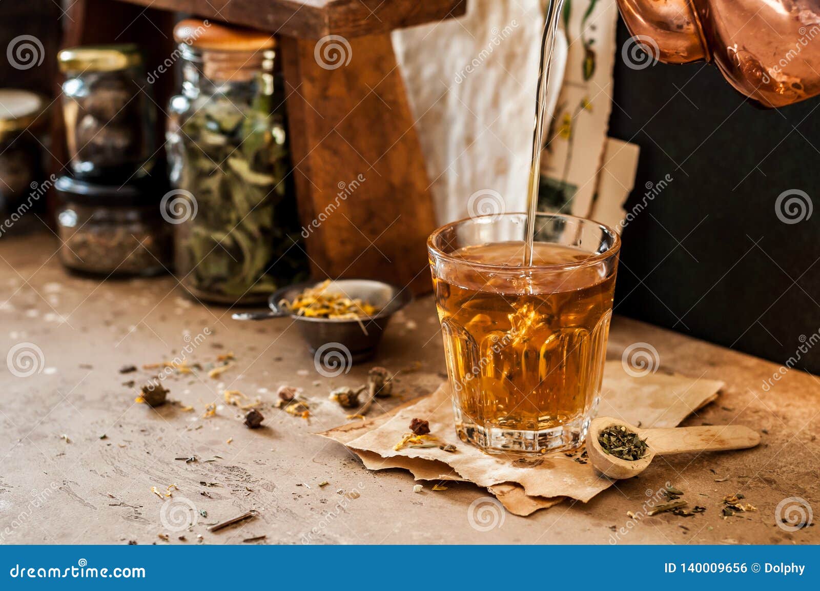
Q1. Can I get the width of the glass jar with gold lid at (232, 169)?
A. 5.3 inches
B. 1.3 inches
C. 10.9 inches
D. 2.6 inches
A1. D

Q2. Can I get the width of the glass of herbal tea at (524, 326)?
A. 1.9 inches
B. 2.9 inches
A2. B

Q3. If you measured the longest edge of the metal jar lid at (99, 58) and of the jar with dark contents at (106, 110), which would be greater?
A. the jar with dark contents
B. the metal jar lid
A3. A

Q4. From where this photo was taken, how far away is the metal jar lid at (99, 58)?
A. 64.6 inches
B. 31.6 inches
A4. B

